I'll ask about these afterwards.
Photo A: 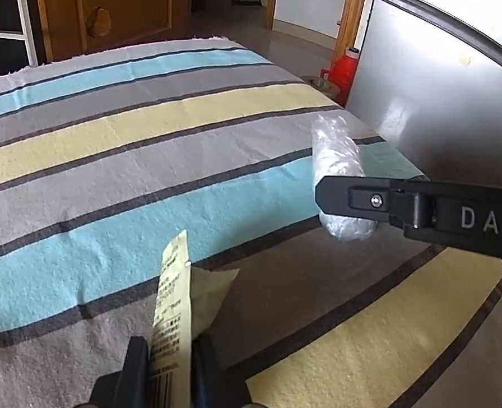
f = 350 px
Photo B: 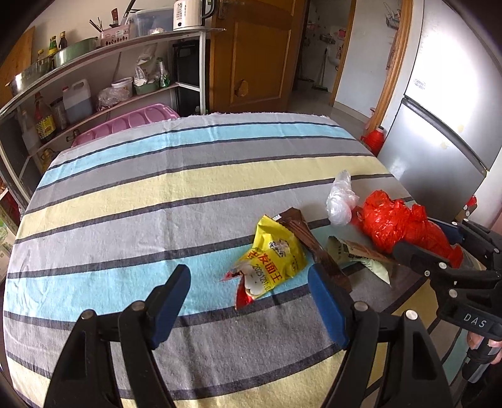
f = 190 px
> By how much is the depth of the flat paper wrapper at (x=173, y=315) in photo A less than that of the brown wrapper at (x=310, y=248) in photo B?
1.1 inches
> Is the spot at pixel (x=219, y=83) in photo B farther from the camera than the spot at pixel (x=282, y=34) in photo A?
no
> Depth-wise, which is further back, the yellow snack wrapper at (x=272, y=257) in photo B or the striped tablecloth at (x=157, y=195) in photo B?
the striped tablecloth
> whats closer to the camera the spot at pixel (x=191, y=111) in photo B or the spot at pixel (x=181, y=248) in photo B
the spot at pixel (x=181, y=248) in photo B
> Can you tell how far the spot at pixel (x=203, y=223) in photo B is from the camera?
6.3 inches
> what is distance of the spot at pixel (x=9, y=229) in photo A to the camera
5.8 inches
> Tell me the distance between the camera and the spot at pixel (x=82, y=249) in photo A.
5.8 inches
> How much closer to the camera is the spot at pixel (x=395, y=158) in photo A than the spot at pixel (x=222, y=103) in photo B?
30.8 inches
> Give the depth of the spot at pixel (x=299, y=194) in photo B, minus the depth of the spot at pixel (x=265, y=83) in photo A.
-5.0 inches
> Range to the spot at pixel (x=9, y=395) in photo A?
3.6 inches
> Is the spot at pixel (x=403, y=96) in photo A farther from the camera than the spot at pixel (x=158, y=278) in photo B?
yes
